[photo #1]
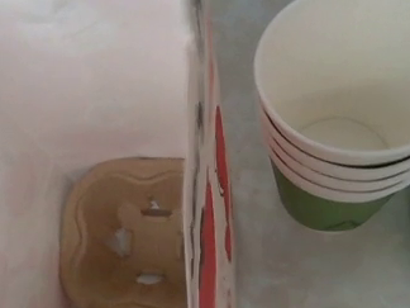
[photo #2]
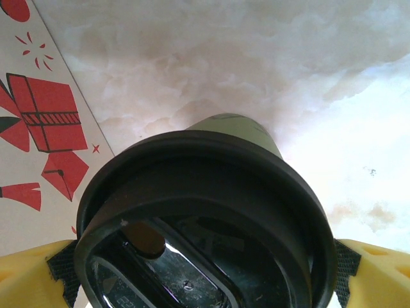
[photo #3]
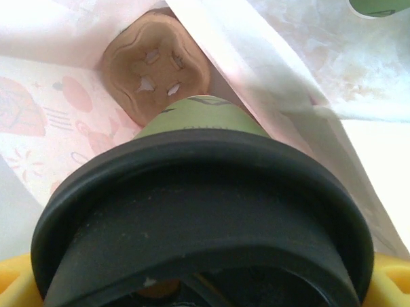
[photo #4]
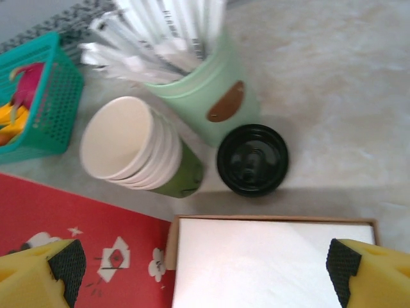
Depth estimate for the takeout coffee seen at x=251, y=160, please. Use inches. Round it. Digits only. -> 13
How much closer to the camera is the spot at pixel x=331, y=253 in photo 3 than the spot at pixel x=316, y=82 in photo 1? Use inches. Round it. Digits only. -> 9
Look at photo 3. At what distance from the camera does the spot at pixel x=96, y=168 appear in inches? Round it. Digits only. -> 2
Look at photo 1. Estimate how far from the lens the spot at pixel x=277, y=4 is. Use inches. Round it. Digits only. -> 17
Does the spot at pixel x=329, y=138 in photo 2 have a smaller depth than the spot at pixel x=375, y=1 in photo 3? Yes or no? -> Yes.
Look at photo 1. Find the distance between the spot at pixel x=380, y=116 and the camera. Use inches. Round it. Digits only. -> 12
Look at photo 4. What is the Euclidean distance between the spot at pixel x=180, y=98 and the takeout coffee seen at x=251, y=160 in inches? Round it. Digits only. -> 5
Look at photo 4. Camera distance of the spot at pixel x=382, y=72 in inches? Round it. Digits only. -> 12
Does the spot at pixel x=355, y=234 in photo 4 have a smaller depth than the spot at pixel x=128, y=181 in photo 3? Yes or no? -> No.
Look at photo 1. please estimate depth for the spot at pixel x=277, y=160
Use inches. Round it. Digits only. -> 10
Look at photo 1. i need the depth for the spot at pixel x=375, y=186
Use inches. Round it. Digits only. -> 9
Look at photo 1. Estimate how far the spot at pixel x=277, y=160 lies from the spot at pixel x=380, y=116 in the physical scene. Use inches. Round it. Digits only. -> 3
